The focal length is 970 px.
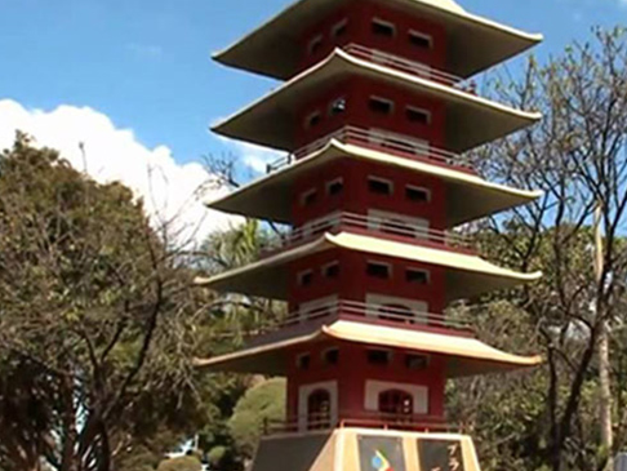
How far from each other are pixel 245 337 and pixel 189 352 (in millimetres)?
2974

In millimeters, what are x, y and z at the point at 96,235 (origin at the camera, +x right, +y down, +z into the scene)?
(-6423, -5, 29313)

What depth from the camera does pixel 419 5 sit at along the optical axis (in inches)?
977

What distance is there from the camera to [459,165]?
25.4 meters

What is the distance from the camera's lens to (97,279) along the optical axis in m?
28.9

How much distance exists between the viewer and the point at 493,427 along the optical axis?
130 ft

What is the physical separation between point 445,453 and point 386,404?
71.1 inches

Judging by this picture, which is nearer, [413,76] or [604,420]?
[413,76]

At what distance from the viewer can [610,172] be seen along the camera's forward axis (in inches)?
1095

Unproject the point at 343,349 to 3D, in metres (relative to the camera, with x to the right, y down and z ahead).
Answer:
(0.71, 2.65, 22.72)

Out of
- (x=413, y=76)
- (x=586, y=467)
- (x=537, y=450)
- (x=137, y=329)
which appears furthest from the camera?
(x=537, y=450)

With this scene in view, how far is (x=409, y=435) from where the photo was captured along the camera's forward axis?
22.4 m

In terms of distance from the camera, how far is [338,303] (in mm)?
22702

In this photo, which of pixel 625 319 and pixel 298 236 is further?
pixel 625 319

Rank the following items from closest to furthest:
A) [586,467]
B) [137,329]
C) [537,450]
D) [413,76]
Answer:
1. [413,76]
2. [137,329]
3. [586,467]
4. [537,450]

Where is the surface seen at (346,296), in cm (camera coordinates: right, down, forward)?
(79, 144, 2309)

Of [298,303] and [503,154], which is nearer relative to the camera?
[298,303]

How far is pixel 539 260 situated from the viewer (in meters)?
36.0

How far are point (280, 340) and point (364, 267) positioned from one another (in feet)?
8.79

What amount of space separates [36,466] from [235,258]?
11524 millimetres

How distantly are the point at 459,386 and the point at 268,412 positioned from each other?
7.50 m

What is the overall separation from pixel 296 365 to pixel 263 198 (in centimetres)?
501

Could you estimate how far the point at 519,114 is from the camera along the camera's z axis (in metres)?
25.3
